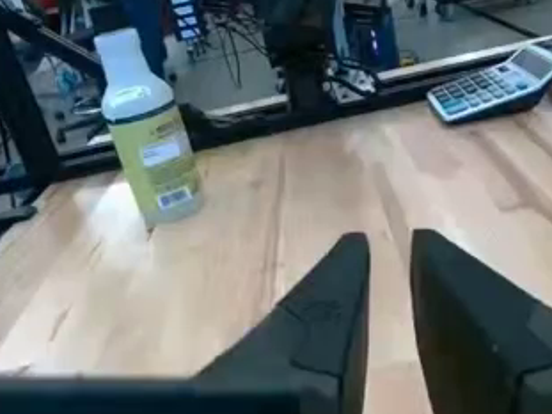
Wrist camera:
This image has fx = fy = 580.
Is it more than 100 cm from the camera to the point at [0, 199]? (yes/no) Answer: no
